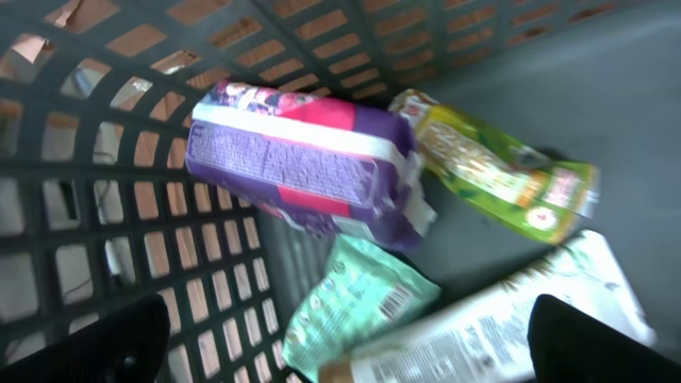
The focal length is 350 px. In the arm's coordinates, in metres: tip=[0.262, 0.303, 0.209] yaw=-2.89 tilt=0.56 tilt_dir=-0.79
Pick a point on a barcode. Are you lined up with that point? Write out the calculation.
Barcode: at (396, 302)
Where the gripper would land: (404, 246)
Gap right in the image ≈ -0.007 m
Gap up in the image ≈ -0.044 m
Image right, in the arm's axes = (cos(yaw), sin(yaw)) = (cos(-2.89), sin(-2.89)) = (-0.969, -0.249)
Image up, in the arm's axes = (-sin(yaw), cos(yaw)) = (0.249, -0.969)
Move = gap right × image right + gap up × image up = -0.007 × (-0.969, -0.249) + (-0.044) × (0.249, -0.969) = (-0.004, 0.044) m
Goal = tip + move = (0.262, 0.303) + (-0.004, 0.044) = (0.258, 0.347) m
Distance to move = √((-0.004)² + 0.044²) = 0.044 m
Lined up (within 0.02 m)? 0.044 ≥ 0.02, so no
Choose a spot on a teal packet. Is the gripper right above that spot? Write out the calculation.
Teal packet: at (372, 294)
Where the gripper would land: (404, 246)
Gap right in the image ≈ -0.024 m
Gap up in the image ≈ -0.038 m
Image right, in the arm's axes = (cos(yaw), sin(yaw)) = (cos(-2.89), sin(-2.89)) = (-0.969, -0.249)
Image up, in the arm's axes = (-sin(yaw), cos(yaw)) = (0.249, -0.969)
Move = gap right × image right + gap up × image up = -0.024 × (-0.969, -0.249) + (-0.038) × (0.249, -0.969) = (0.014, 0.043) m
Goal = tip + move = (0.262, 0.303) + (0.014, 0.043) = (0.276, 0.346) m
Distance to move = √(0.014² + 0.043²) = 0.045 m
Lined up (within 0.02 m)? 0.045 ≥ 0.02, so no
